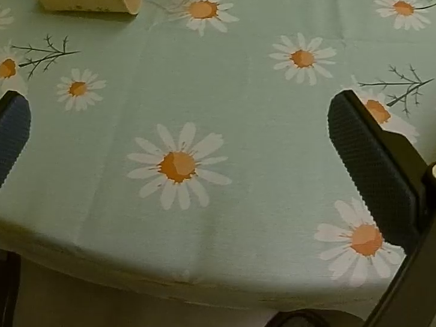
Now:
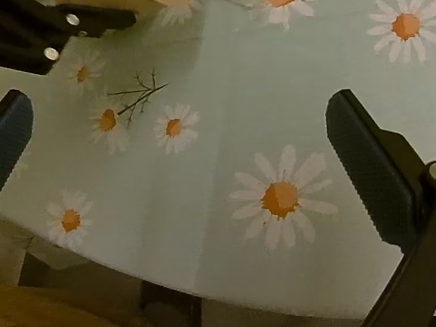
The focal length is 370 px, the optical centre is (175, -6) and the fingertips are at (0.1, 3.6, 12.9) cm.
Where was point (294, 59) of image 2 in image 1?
[204, 59]
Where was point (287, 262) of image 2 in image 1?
[181, 222]
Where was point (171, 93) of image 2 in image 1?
[80, 60]
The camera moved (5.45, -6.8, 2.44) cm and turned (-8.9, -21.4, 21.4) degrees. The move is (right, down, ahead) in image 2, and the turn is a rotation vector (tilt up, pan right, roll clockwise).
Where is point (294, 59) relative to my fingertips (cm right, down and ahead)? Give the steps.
In image 1: (204, 59)
Lens distortion: small
With the camera's turn undone = (204, 59) rotated by (8.9, 21.4, -21.4) degrees = (364, -39)
Disparity in y = -39 - 59 = -98 px
Pixels from centre = -39 - (-6) = -33 px
Depth = (focal length · move down - pixels from centre · move ahead) / disparity = (370 · (-6.8) - (-33) · 2.44) / (-98) = (-2516 - (-80.52)) / (-98) = -2435.48 / (-98) = 24.9 cm
Right of the camera ≈ 8.4 cm
Down from the camera ≈ 4.6 cm
Offset = (right, down, depth) - fingertips = (8.4, 4.6, 24.9) - (0.1, 3.6, 12.9) = (8.3, 1.0, 12.0) cm
If I closed now, would that point be between the fingertips? no
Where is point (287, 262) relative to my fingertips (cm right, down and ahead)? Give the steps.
In image 1: (181, 222)
Lens distortion: too large to triangulate
Depth by eye ≈ 16.1 cm
Right of the camera ≈ 6.4 cm
Down from the camera ≈ 15.2 cm
Offset = (right, down, depth) - fingertips = (6.4, 15.2, 16.1) - (0.1, 3.6, 12.9) = (6.3, 11.6, 3.2) cm
If I closed now, would that point be between the fingertips? no
